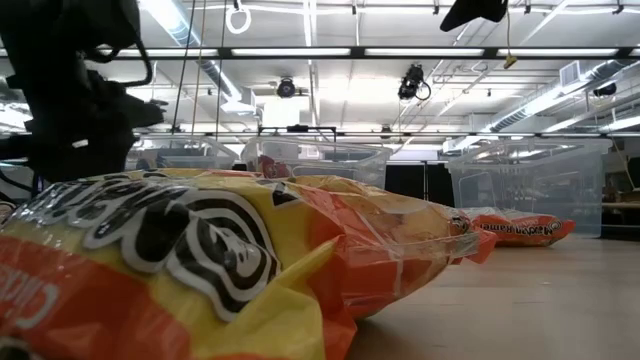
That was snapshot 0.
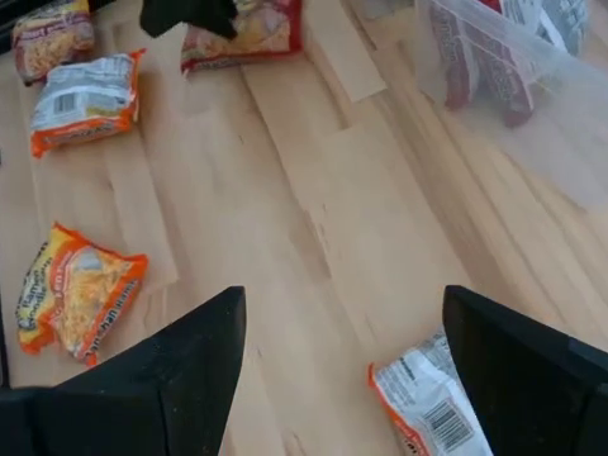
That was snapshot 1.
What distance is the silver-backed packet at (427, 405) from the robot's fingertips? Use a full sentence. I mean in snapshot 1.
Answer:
The silver-backed packet at (427, 405) is located 23.2 centimetres from the end effector's fingertips.
